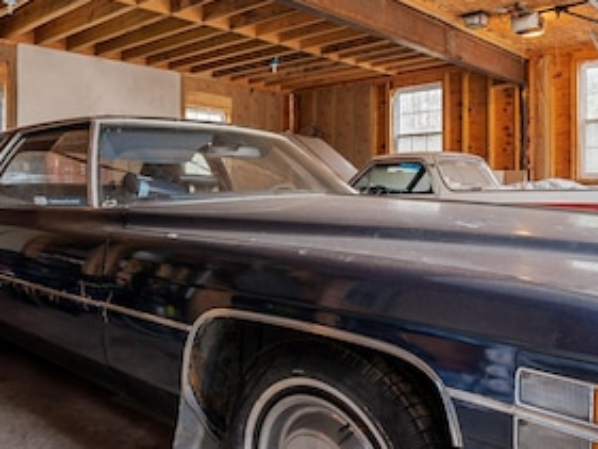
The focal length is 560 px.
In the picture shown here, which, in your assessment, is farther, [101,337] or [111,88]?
[111,88]

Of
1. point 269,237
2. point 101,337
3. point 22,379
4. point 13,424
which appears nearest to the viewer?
point 269,237

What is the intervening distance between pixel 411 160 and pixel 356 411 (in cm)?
502

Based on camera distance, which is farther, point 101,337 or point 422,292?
point 101,337

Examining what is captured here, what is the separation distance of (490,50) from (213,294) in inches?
311

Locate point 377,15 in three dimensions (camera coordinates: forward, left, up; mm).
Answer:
(5970, -853, 2276)

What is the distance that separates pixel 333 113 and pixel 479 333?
1060 centimetres

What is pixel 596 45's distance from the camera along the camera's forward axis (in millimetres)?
7955

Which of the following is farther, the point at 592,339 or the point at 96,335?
the point at 96,335

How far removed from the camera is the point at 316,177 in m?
2.64

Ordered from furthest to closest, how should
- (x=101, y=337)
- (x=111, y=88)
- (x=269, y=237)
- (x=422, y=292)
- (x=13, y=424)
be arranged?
1. (x=111, y=88)
2. (x=13, y=424)
3. (x=101, y=337)
4. (x=269, y=237)
5. (x=422, y=292)

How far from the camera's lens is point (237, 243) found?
1646mm

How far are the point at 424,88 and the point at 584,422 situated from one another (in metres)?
9.87

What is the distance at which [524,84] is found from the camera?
9.01 m

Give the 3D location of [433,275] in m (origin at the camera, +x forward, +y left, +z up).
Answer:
(1.25, -0.29, -0.11)

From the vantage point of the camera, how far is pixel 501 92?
9505 mm

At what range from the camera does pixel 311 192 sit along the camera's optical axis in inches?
98.7

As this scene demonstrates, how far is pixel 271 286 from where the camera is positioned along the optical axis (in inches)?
58.2

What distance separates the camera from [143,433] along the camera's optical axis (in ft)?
8.50

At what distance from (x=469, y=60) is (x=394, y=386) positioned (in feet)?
24.0

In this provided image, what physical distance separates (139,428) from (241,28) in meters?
5.95

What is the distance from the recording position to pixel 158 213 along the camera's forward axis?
6.51 feet

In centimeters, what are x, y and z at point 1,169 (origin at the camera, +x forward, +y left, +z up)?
(282, 151, 29)
